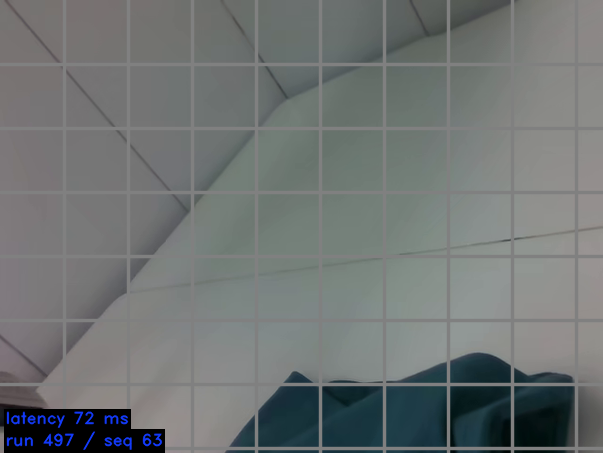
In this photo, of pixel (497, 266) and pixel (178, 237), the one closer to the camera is pixel (497, 266).
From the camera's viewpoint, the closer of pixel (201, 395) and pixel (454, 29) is pixel (201, 395).
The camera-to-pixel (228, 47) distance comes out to 123.9 centimetres.
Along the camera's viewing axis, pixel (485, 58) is 82.9 centimetres out.
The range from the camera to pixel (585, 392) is 34.8 centimetres.
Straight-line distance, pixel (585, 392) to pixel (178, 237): 79.6 centimetres.
